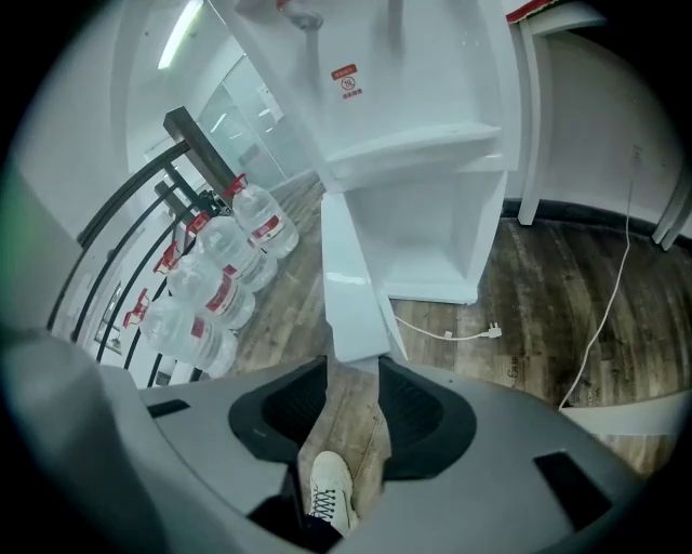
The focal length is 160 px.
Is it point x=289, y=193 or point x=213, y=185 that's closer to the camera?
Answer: point x=213, y=185
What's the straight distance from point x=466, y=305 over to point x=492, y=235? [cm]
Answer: approximately 25.0 cm
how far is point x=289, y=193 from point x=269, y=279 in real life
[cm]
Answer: approximately 179.6 cm
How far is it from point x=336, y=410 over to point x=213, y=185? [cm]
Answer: approximately 152.2 cm
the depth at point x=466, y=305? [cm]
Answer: approximately 42.5 cm
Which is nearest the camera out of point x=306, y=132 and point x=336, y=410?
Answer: point x=306, y=132
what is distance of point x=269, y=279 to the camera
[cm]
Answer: approximately 93.9 cm
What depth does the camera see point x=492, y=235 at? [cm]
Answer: approximately 25.2 cm
